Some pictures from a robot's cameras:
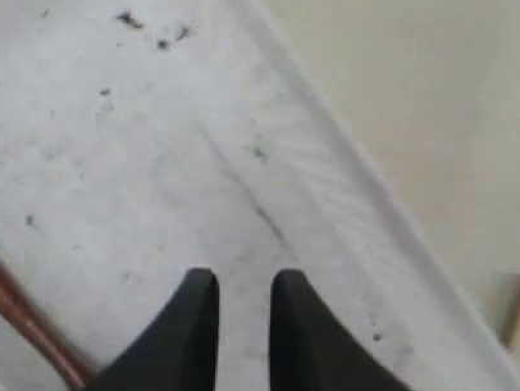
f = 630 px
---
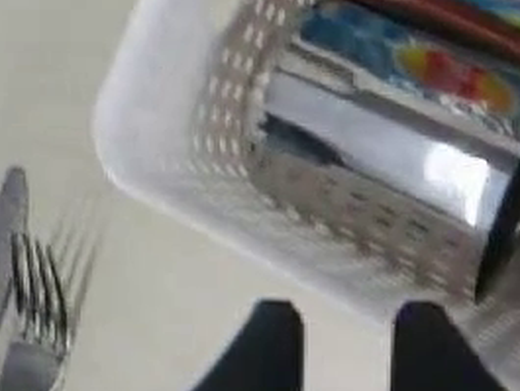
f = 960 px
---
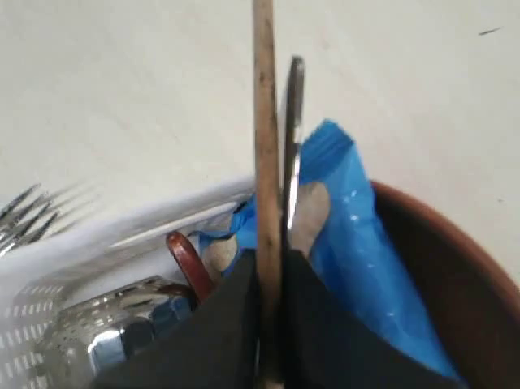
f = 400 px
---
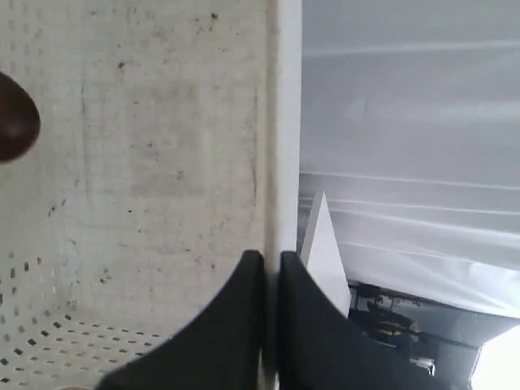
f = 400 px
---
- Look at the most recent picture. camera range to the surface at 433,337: 228 centimeters
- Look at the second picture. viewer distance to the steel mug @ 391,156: 25 centimeters
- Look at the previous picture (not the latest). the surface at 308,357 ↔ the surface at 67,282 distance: 18 centimeters
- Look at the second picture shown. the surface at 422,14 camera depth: 27 centimeters
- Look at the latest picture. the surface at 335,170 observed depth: 114 centimeters
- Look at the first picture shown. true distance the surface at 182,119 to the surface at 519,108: 12 centimeters
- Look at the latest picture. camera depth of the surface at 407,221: 126 centimeters
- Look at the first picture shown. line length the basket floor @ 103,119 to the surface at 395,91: 11 centimeters
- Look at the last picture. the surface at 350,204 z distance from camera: 128 centimeters
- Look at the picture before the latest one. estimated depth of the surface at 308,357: 6 centimeters
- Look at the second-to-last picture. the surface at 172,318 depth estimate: 15 centimeters
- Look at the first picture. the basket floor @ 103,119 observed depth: 22 centimeters
